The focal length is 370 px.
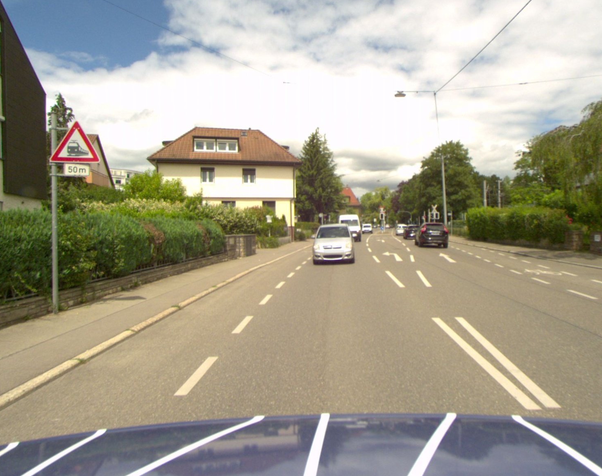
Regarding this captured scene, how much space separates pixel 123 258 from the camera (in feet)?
29.8

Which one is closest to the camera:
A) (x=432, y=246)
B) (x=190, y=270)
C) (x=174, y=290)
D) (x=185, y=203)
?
(x=174, y=290)

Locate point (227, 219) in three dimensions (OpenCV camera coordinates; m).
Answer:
(-4.66, -1.24, 24.42)

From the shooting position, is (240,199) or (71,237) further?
(240,199)

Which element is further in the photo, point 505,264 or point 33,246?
point 505,264

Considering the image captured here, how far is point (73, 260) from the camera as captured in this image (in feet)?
23.9

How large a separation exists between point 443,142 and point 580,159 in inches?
2515

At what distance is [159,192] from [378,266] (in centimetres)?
1827

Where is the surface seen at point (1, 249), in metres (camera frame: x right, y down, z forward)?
(-4.56, 0.16, 6.08)

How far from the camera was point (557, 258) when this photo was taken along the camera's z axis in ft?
51.7

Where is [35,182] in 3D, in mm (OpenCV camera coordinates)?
(-9916, -2112, 14702)

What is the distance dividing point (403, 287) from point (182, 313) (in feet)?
17.5

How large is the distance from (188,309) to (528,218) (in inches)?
807

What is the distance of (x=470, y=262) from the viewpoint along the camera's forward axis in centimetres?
1539

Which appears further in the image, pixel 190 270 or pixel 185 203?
pixel 185 203

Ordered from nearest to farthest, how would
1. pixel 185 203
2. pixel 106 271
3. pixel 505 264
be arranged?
pixel 106 271
pixel 505 264
pixel 185 203

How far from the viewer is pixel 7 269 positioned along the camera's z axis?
20.2 ft

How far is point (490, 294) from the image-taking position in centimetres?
835

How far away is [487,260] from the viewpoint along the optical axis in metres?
16.2

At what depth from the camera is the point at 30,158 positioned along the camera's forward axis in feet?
47.2

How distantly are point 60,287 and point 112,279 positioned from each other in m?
1.53

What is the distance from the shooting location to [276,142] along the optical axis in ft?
115

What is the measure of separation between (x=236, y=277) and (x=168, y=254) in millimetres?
2153
